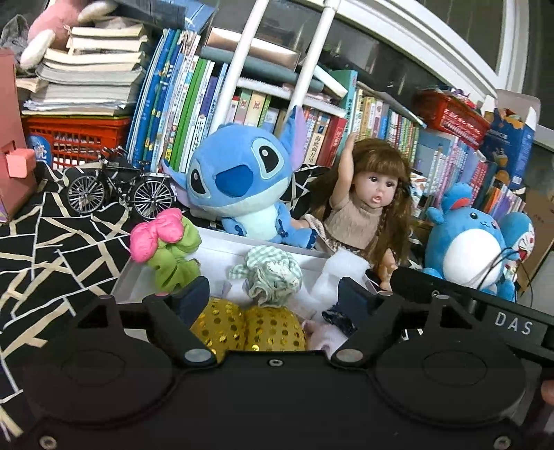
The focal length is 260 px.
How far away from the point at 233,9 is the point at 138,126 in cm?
41.2

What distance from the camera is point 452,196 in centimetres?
44.4

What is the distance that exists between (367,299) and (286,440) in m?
0.087

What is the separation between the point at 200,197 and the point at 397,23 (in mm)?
676

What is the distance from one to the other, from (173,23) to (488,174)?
2.759 ft

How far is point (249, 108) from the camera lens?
0.407m

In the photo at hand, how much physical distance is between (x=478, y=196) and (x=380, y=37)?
1.734 feet

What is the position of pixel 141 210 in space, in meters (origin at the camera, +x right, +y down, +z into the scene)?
(-0.207, -0.012, 0.363)

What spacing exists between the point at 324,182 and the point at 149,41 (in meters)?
0.387

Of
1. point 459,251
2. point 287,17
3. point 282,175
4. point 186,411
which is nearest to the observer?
point 186,411

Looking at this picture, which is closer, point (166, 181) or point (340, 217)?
point (166, 181)

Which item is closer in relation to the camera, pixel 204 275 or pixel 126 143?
pixel 204 275

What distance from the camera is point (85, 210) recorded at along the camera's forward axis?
1.042 ft

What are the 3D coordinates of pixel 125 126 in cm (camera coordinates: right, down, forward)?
(-23.5, -14.4, 34.0)

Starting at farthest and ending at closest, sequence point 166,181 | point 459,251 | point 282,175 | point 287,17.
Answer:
point 287,17 > point 459,251 > point 166,181 > point 282,175

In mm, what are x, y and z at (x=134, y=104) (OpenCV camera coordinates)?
(-220, -178, 332)

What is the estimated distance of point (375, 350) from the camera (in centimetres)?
6.0

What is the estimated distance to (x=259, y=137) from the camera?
0.322 meters

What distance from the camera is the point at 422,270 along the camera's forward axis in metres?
0.454

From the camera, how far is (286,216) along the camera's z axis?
36.9cm

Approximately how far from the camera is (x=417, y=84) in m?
0.647

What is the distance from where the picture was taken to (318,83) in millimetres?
398
